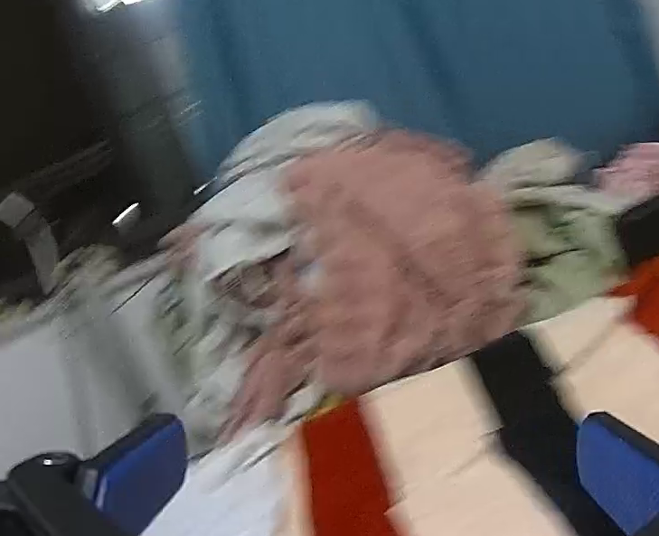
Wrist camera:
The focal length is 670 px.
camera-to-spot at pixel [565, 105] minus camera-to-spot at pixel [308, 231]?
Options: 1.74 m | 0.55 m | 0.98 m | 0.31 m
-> 0.55 m
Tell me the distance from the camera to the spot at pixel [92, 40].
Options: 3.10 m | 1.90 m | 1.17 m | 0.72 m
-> 1.90 m
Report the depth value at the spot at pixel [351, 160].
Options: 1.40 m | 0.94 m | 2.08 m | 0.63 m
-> 1.40 m
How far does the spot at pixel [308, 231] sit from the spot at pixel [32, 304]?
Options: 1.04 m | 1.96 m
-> 1.04 m
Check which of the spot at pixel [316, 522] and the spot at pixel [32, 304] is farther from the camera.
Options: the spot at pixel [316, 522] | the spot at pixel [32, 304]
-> the spot at pixel [32, 304]
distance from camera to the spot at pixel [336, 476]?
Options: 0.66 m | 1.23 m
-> 0.66 m
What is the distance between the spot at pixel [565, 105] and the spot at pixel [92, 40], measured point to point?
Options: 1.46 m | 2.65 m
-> 1.46 m
